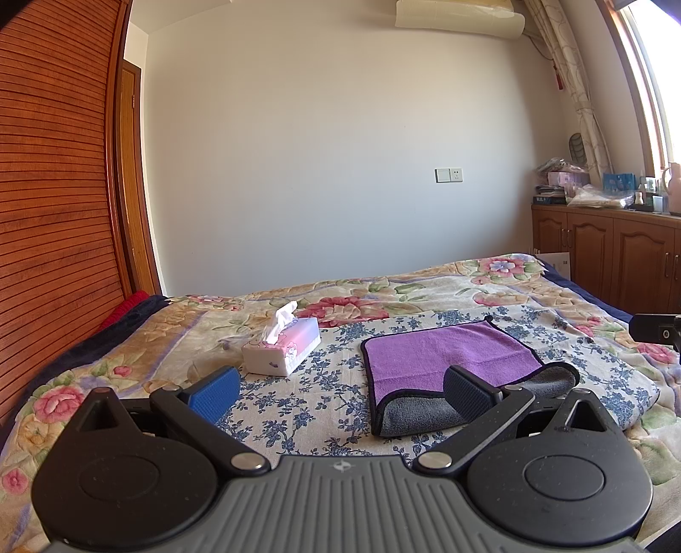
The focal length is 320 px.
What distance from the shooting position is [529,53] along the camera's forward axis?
1.33m

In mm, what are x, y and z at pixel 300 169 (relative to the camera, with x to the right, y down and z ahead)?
(-229, -668, 1589)

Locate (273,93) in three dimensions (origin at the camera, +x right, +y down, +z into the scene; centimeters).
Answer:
(-38.8, -110.9, 146.8)

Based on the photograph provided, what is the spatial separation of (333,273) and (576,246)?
131.0 cm

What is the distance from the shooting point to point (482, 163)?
156.8 cm

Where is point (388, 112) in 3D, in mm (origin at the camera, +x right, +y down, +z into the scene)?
(241, -984, 1506)

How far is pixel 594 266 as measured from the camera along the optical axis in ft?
3.70

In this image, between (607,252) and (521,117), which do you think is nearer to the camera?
(607,252)

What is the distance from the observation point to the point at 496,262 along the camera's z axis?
100.8cm

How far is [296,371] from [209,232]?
1441mm

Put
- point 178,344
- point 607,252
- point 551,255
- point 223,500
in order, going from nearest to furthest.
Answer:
point 223,500, point 178,344, point 607,252, point 551,255

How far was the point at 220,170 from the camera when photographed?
5.174 feet

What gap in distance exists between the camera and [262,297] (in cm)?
100.5

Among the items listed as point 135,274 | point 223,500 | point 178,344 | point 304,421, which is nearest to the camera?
point 223,500

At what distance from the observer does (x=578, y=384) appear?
1.056ft

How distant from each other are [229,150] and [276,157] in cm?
28.1

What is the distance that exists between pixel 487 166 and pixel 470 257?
21.47 inches

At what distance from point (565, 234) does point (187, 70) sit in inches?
92.56

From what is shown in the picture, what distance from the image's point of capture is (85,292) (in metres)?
0.63

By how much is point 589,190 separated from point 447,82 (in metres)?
0.98

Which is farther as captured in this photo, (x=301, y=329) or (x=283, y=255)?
(x=283, y=255)

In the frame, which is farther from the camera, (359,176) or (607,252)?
(359,176)

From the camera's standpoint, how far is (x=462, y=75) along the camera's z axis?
142.7cm
